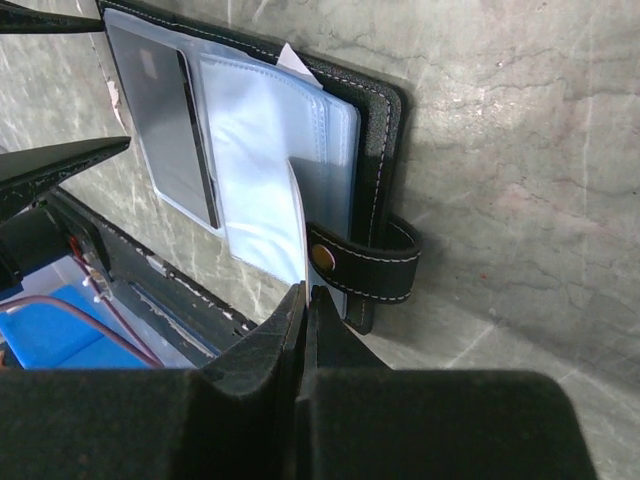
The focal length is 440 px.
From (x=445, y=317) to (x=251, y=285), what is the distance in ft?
0.411

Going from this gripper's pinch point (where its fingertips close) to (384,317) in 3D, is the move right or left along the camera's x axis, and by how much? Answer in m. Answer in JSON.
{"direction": "right", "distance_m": 0.029}

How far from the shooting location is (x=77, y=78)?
0.885 ft

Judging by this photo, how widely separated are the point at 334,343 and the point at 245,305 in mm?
179

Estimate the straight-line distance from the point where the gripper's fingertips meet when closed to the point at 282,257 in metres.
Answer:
0.038

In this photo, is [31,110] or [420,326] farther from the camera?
[31,110]

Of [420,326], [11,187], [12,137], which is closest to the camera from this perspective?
[420,326]

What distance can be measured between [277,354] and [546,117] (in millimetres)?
76

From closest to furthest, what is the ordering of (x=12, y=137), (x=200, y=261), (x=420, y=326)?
1. (x=420, y=326)
2. (x=200, y=261)
3. (x=12, y=137)

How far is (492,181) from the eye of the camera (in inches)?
4.31

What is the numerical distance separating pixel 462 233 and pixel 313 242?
48 mm

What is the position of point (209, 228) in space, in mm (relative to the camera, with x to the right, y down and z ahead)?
(-56, -6, 220)

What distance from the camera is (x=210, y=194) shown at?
0.201 metres

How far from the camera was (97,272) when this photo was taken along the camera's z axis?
51.5 cm

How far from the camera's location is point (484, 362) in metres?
0.144

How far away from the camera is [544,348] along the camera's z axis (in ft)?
0.406

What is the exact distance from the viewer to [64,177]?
0.202 meters

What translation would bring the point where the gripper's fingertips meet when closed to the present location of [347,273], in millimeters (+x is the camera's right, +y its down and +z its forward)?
(12, -7, -12)

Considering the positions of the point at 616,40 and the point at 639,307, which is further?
the point at 639,307

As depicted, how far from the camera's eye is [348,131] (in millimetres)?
124

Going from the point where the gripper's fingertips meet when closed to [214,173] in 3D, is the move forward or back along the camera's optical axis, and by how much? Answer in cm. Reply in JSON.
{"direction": "forward", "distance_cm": 3.9}

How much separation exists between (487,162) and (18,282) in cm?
48.3

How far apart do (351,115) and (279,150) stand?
1.43 inches

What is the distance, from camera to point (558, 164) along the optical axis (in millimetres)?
96

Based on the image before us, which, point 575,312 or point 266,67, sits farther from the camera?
point 266,67

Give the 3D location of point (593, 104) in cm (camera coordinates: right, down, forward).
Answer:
(5.5, -2.7, 8.6)

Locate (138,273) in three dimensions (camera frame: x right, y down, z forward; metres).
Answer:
(-0.165, 0.030, 0.397)
